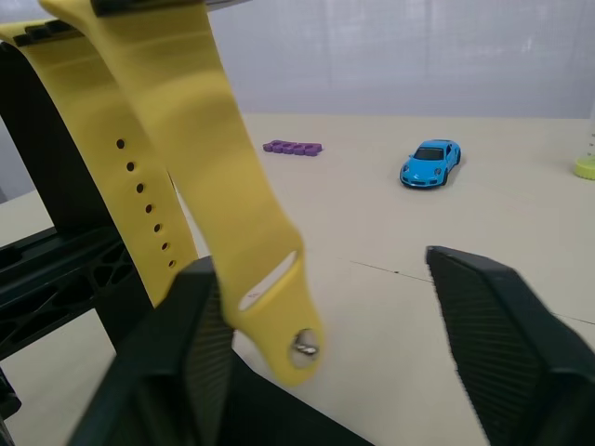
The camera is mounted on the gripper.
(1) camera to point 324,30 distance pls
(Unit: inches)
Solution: I'd say 32.4 inches.
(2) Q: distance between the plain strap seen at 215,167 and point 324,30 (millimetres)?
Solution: They're about 868 millimetres apart.
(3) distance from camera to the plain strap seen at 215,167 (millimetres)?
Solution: The plain strap seen at 215,167 sits about 72 millimetres away.
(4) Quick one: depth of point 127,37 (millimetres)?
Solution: 62 millimetres from the camera.
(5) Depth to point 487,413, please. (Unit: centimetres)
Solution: Roughly 7.2 centimetres.
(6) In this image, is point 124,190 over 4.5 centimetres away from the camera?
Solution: Yep
